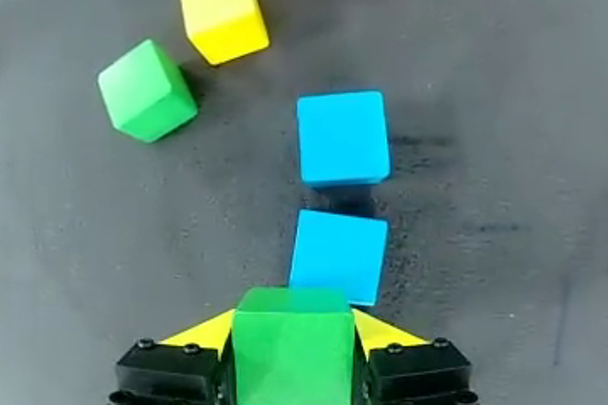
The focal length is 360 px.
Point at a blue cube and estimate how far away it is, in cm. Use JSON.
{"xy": [338, 252], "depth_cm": 11.6}
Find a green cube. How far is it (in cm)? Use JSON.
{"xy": [144, 86], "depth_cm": 12.8}
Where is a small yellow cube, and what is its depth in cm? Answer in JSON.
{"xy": [222, 16], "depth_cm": 12.8}
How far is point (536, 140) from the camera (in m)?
0.140
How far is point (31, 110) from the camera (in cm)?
16.8
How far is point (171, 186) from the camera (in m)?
0.154
